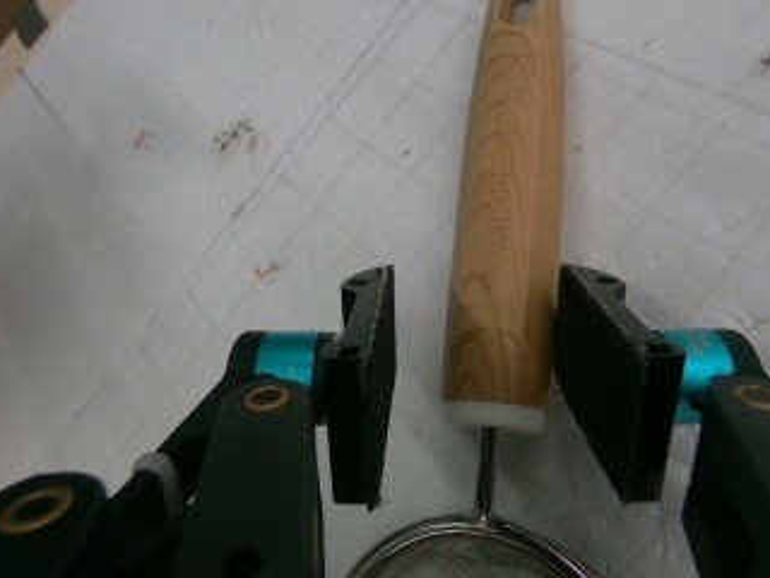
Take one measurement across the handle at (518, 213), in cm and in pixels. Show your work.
Actual size ≈ 2.2 cm
Opposite edges: (458, 209), (559, 217)
Apparent size = sqrt((559 - 458)^2 + (217 - 209)^2) = 101 px
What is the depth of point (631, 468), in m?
0.072
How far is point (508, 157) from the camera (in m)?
0.115
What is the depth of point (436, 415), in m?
0.123
